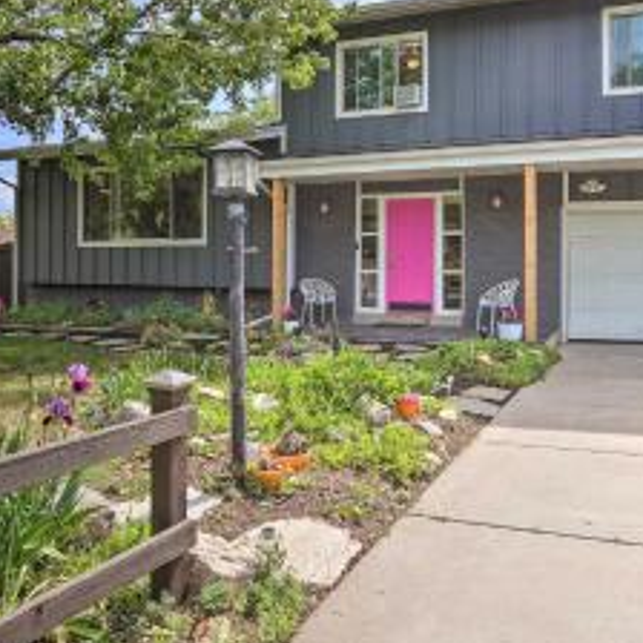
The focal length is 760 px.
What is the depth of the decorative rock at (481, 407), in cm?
619.9
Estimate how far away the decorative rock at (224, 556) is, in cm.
302.0
